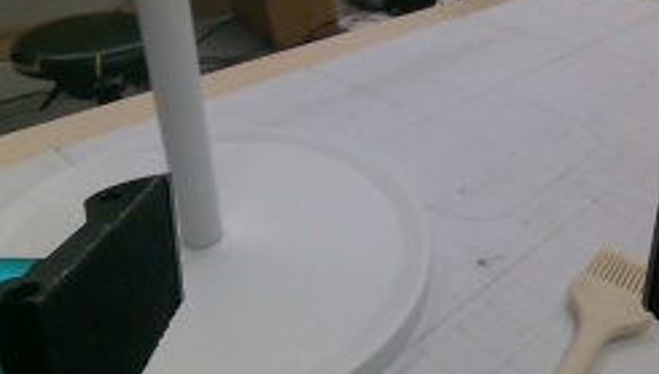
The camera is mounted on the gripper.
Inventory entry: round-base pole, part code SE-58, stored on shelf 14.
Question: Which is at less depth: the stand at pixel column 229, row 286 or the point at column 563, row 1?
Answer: stand at pixel column 229, row 286

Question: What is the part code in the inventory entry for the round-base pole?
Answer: The part code is SE-58.

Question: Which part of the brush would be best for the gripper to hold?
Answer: Its handle

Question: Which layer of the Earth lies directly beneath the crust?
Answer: The mantle

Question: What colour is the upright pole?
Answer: White

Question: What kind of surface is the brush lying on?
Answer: A pale, marked tabletop

